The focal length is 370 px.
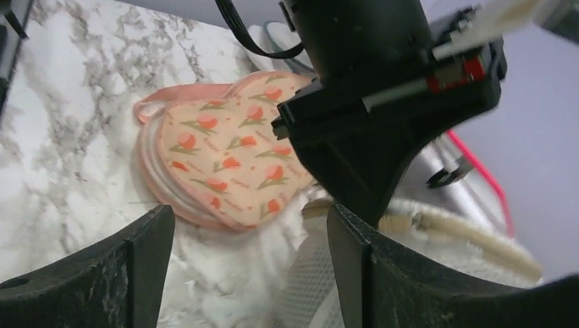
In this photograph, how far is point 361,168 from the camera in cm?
20.6

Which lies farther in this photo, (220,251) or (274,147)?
(274,147)

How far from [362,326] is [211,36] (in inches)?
24.19

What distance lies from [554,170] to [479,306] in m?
0.68

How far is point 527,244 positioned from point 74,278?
0.72 m

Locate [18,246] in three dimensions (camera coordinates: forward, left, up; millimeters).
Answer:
(286, 224, -68)

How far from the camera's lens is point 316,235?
10.82 inches

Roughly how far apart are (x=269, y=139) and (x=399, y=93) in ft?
1.09

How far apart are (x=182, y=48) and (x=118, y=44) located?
0.325 feet

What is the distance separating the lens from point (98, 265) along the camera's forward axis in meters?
0.08

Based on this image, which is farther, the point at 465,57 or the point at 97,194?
the point at 97,194

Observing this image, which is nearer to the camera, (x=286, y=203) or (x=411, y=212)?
(x=411, y=212)

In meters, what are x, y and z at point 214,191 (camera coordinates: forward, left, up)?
(0.373, 0.078, -0.029)

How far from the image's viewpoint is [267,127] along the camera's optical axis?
19.68 inches

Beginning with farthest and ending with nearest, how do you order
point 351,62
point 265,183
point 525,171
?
point 525,171, point 265,183, point 351,62

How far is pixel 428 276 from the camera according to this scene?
0.08m

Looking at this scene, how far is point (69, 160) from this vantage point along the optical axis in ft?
1.17

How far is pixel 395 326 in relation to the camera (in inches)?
2.95

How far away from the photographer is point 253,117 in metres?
0.49

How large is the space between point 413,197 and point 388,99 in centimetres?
45.6

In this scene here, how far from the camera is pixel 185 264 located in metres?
0.34

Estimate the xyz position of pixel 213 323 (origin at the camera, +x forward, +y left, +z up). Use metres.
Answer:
(0.320, 0.068, -0.142)

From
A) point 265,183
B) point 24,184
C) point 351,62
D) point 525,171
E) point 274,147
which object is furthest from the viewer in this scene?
point 525,171
